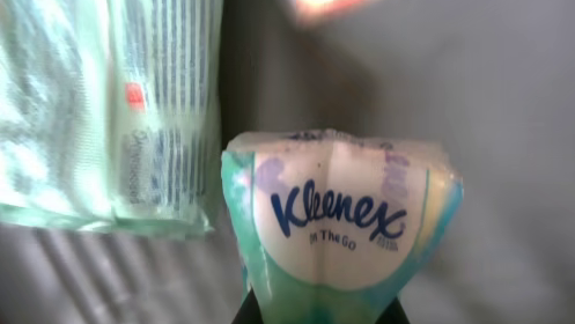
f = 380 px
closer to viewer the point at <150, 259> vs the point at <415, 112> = the point at <415, 112>
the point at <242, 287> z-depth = 0.142 m
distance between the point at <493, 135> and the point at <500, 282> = 0.054 m
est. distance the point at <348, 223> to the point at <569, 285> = 0.118 m
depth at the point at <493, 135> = 0.122 m
